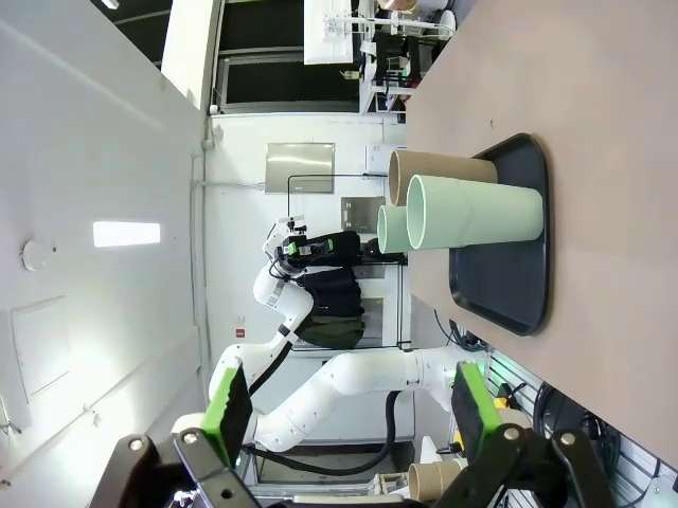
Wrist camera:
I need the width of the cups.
Roughly 2.8 inches.
